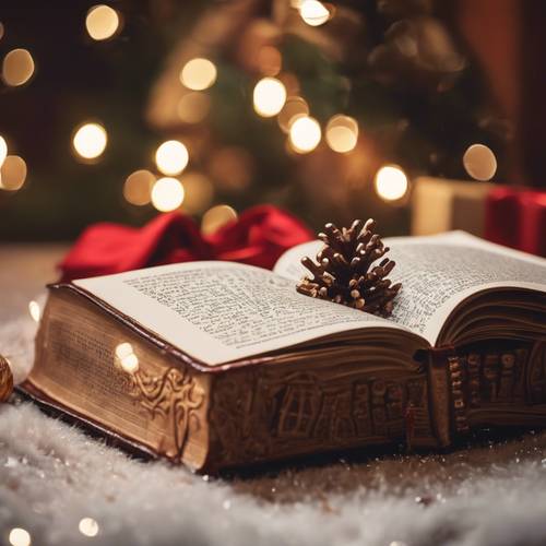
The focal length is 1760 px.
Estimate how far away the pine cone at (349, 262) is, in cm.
85.1
